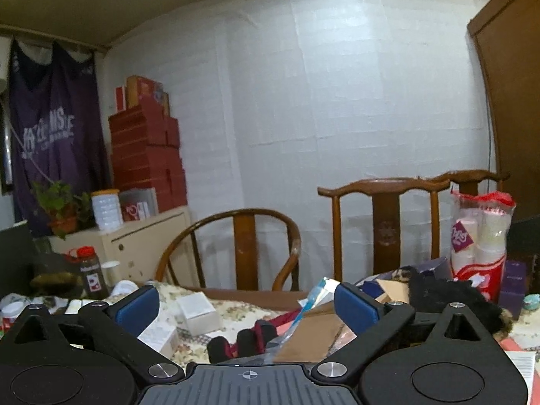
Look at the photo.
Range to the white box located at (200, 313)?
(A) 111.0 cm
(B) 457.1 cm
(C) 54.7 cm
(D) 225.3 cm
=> C
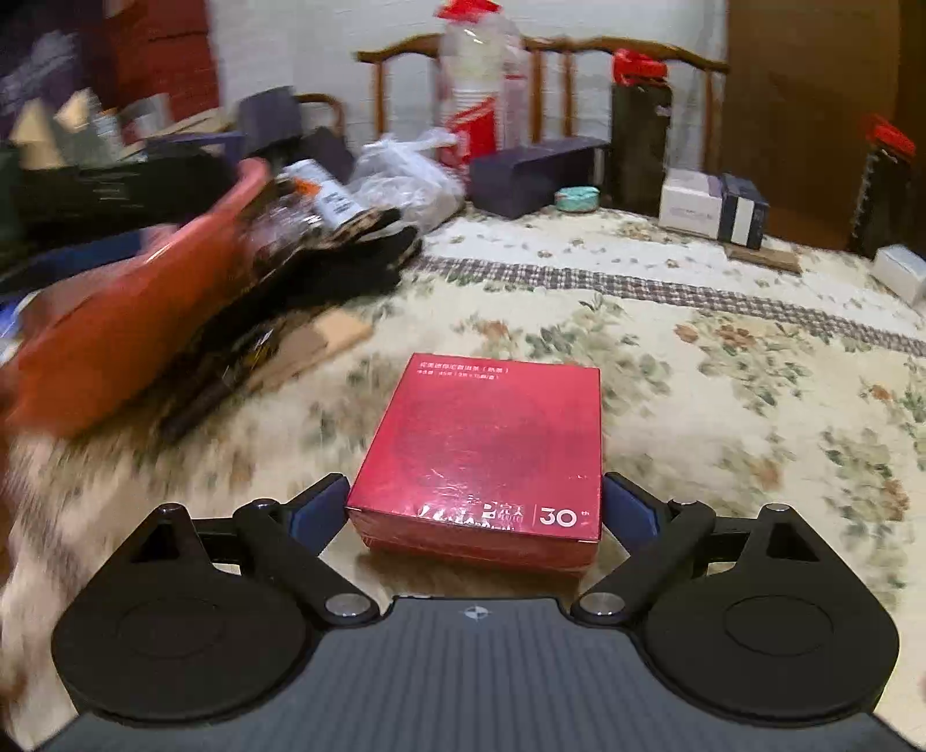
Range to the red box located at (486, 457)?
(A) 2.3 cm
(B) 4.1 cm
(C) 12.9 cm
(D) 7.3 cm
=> C
